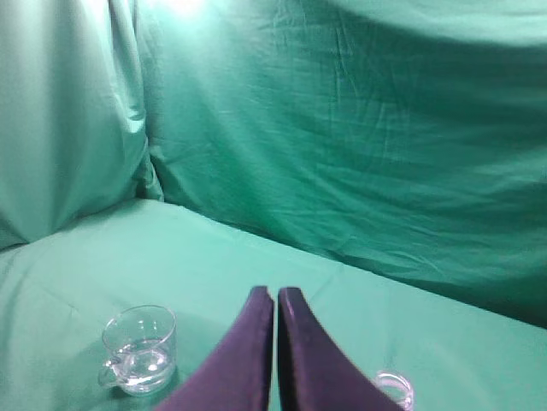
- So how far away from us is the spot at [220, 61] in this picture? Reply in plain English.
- The distance between the lens and the spot at [220, 61] is 831 millimeters.
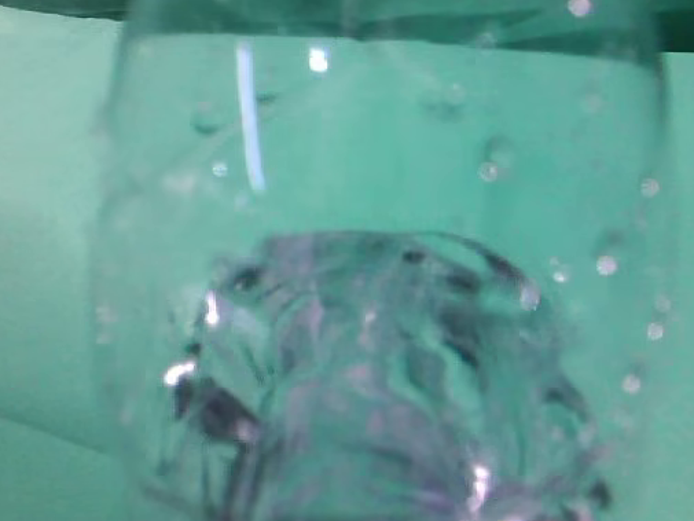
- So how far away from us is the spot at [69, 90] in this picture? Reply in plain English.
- The distance between the lens and the spot at [69, 90] is 462 millimeters.
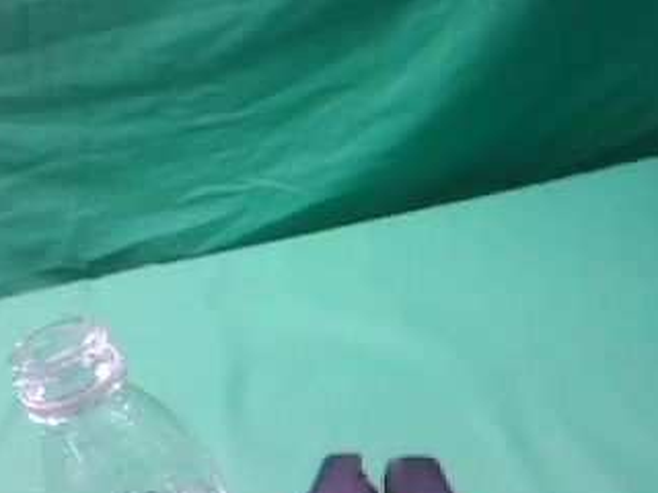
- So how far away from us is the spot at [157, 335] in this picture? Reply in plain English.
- The distance between the lens and the spot at [157, 335] is 664 millimeters.
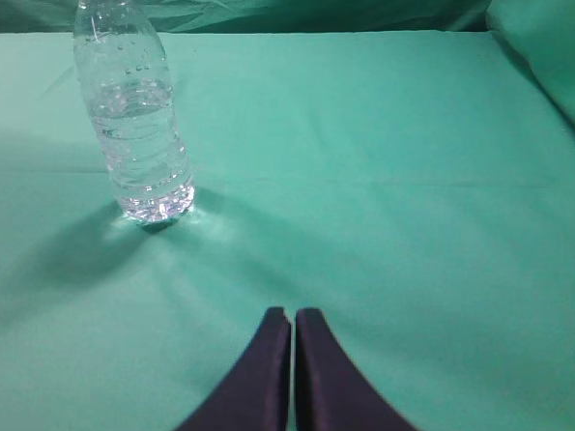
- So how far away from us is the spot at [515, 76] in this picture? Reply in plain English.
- The distance between the lens and the spot at [515, 76] is 483 millimeters.
